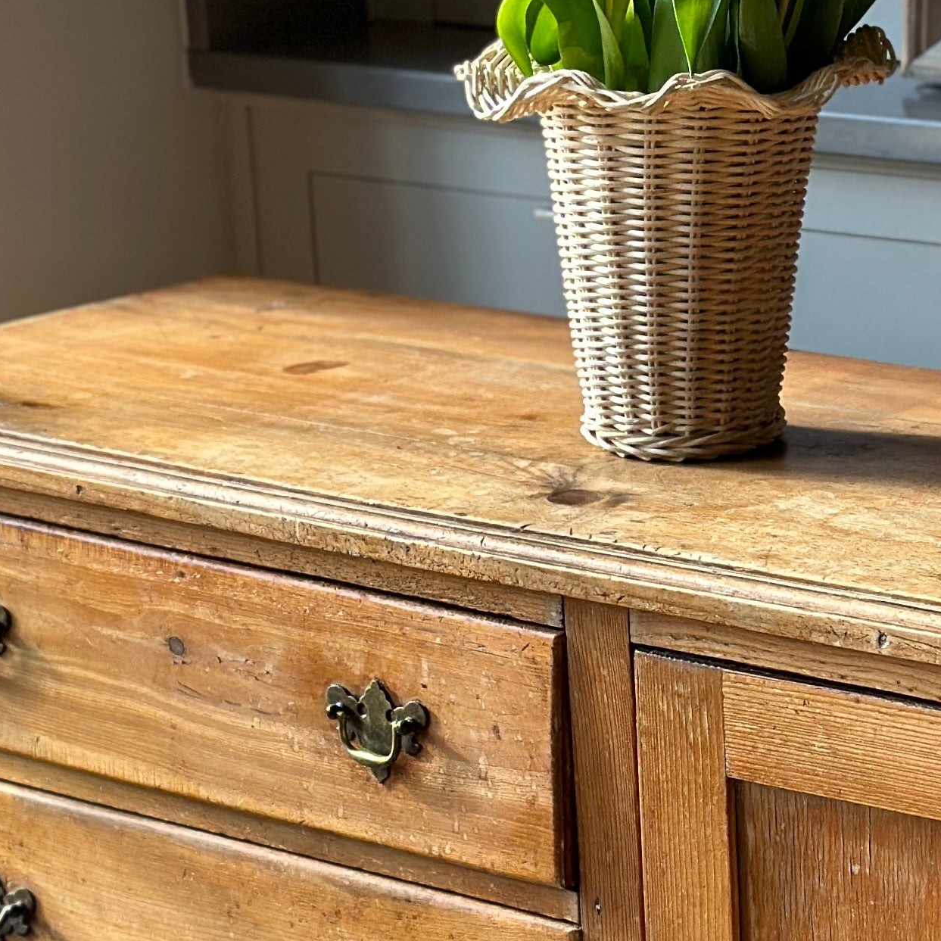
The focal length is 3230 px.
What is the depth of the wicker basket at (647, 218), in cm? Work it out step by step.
Edges: (455, 74), (888, 74)
Actual span ≈ 24.2 cm
Apparent span = 888 − 455 = 433 px
Depth = focal length × actual span / apparent span = 3230 × 24.2 / 433 = 180.5 cm
